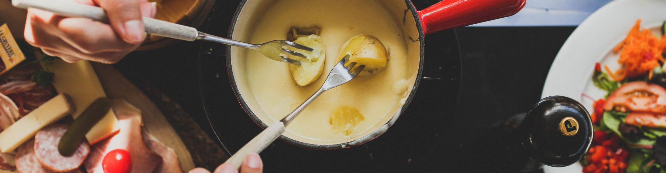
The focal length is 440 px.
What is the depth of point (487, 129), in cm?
57.5
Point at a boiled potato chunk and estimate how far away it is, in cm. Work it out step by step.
Location: (365, 52)
Edges: (342, 44), (387, 60)
Size in the image = √((387 − 342)² + (60 − 44)²) = 48 px
Physical size ≈ 4.6 cm
Distance from the camera = focal length × physical size ÷ size in the image = 440 × 4.6 ÷ 48 = 42.2 cm
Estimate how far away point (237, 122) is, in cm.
48.7
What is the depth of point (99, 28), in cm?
33.5
